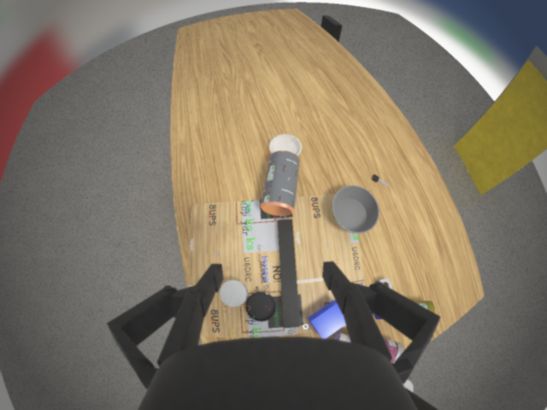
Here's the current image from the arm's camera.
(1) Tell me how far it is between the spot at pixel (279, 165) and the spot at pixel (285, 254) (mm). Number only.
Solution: 173
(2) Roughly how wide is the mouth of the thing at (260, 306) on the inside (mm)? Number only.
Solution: 54
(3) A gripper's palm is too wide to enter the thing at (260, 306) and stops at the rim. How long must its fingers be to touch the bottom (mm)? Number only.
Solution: 10
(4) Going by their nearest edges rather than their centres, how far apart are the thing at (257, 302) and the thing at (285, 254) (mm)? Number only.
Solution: 11
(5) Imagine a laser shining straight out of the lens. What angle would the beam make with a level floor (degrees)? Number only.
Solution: 69
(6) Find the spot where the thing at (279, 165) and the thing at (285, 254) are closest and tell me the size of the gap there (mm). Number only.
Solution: 8
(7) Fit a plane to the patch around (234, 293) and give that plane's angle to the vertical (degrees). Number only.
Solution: 90
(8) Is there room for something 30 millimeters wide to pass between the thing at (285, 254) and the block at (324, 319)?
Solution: no
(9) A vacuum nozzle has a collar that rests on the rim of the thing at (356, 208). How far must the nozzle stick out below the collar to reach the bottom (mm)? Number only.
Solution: 36
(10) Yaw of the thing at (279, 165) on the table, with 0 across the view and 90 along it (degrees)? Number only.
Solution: 82
